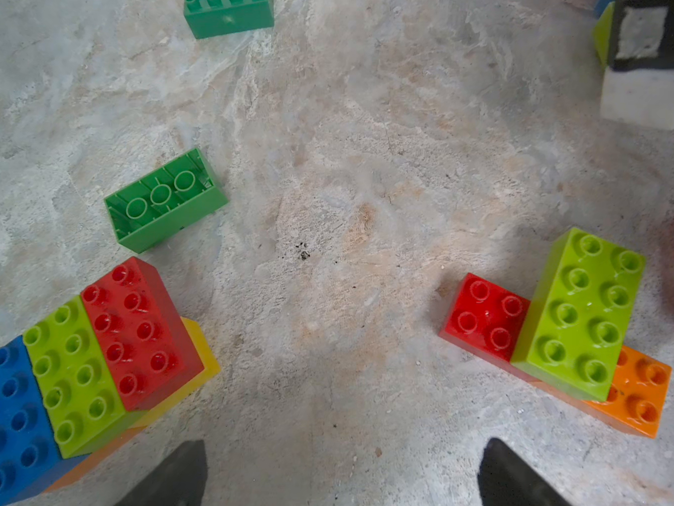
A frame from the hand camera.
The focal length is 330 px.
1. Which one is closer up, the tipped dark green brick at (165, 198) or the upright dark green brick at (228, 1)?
tipped dark green brick
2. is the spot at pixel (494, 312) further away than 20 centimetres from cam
No.
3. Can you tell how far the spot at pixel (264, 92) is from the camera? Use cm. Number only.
24.1
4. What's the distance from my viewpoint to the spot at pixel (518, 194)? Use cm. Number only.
19.5
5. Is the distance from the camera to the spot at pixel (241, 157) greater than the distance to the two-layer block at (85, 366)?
Yes.
